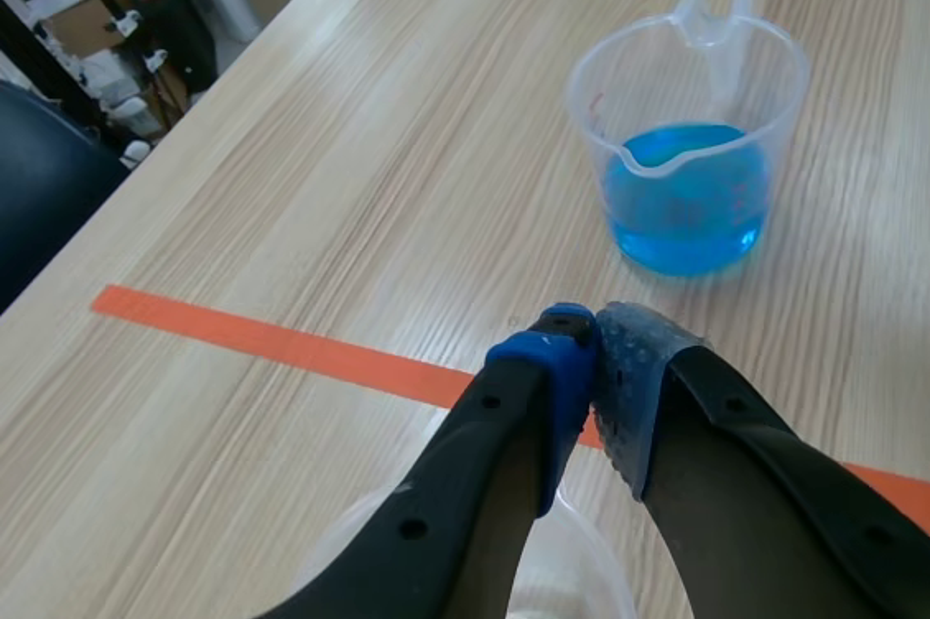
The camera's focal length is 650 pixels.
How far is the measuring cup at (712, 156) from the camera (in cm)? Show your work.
Physical size ≈ 11.0 cm
Endpoints: (663, 16), (747, 252)
Apparent size = √((747 − 663)² + (252 − 16)²) = 251 px
Distance = focal length × physical size ÷ apparent size = 650 × 11.0 ÷ 251 = 28.5 cm
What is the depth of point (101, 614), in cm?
27.0
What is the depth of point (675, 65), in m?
0.29
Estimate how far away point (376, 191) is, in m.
0.39
